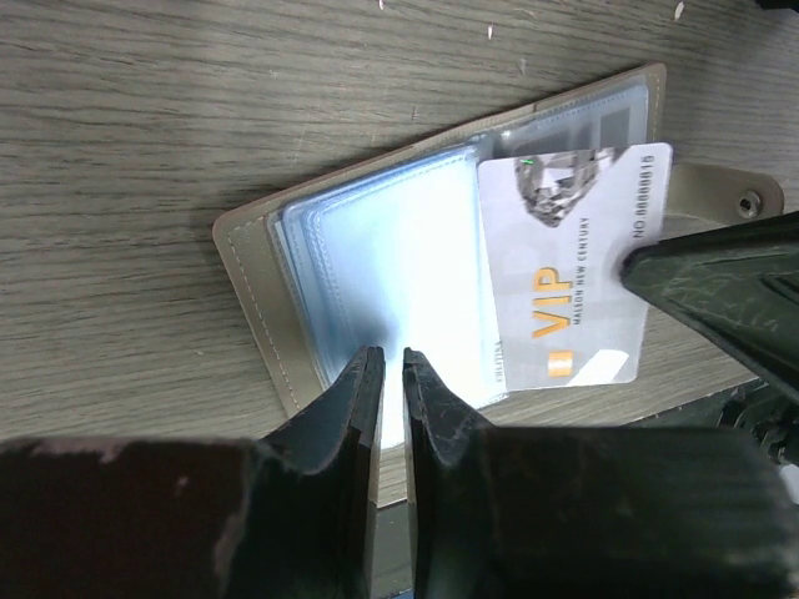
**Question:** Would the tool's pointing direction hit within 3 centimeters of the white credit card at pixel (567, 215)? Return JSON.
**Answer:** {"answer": false}

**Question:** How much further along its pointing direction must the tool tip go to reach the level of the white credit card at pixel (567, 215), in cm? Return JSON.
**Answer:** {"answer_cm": 3.2}

